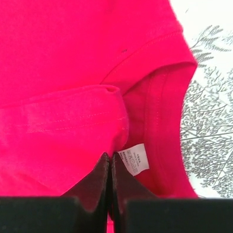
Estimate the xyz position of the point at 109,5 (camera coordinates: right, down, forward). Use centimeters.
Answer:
(-0.5, -7.7, 16.5)

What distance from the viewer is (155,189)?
0.638 ft

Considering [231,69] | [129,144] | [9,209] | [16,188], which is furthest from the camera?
[16,188]

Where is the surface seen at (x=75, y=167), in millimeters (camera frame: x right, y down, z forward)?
(-33, 41, 185)

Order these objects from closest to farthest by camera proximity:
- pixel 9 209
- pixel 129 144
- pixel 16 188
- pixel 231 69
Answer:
1. pixel 9 209
2. pixel 231 69
3. pixel 129 144
4. pixel 16 188

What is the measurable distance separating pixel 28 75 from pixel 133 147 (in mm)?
103

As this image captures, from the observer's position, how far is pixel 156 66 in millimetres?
163

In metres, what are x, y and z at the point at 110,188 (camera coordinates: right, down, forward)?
(-0.002, 0.027, 0.086)

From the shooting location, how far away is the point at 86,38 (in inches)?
6.82

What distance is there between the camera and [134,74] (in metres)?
0.169

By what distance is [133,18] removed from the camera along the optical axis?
6.51 inches

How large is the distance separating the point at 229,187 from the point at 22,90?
190 millimetres

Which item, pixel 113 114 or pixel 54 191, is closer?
pixel 113 114

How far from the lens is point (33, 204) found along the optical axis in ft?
0.107

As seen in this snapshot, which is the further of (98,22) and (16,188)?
(16,188)

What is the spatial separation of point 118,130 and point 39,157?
7.3 centimetres

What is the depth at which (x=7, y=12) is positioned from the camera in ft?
0.590

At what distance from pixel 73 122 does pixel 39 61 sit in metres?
0.055

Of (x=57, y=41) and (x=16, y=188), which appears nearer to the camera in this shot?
(x=57, y=41)

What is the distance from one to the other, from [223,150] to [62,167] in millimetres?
129

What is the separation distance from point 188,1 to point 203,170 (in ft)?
0.415

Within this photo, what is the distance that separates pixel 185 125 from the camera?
182 mm

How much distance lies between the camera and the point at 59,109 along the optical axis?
184mm
